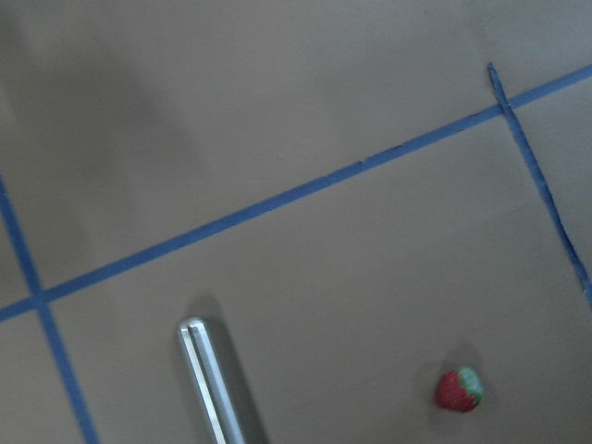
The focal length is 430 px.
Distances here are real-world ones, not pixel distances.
Query: how far is it point (x=492, y=258) to point (x=399, y=249)
Tell me briefly.
Result: That's roughly 3 inches.
Query: how far is it point (x=324, y=213) to point (x=529, y=398)
Tell me briefly.
Result: That's roughly 9 inches.
Query: how far is it point (x=543, y=240) to point (x=362, y=115)
Tell me briefly.
Result: That's roughly 7 inches.
Query: Give the depth of point (x=191, y=137) relative to the camera. Tell me briefly.
Result: Estimated at 13 inches.
Query: At what distance from the camera does point (x=399, y=249) appear? Tell me briefly.
Result: The camera is 14 inches from point (x=399, y=249).
